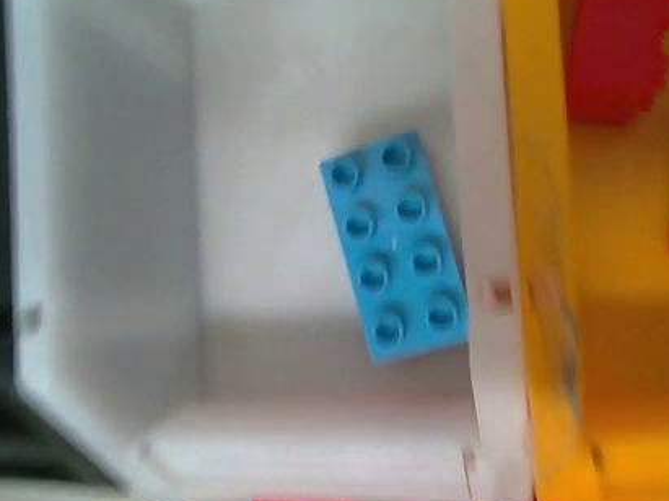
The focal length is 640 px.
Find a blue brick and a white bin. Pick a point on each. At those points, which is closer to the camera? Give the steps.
Blue brick: at (381, 191), depth ≈ 19.1 cm
White bin: at (207, 46), depth ≈ 23.2 cm
Comparison: 19.1 < 23.2
Answer: blue brick
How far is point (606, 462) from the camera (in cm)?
15.1
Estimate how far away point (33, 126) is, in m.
0.161
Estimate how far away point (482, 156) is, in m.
0.128
